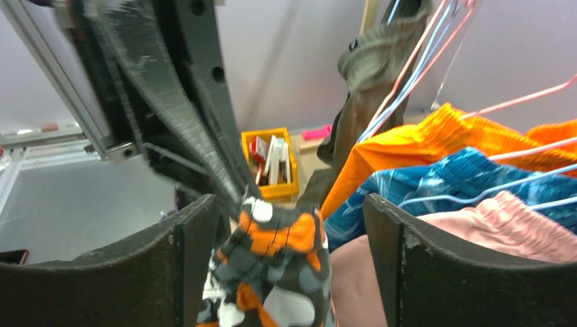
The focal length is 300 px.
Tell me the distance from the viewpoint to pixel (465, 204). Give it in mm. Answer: 288
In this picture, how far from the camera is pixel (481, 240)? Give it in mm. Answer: 247
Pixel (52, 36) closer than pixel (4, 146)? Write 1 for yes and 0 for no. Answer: 1
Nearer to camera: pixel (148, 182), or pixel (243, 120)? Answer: pixel (148, 182)
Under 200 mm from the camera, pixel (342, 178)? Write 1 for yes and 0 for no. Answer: 0
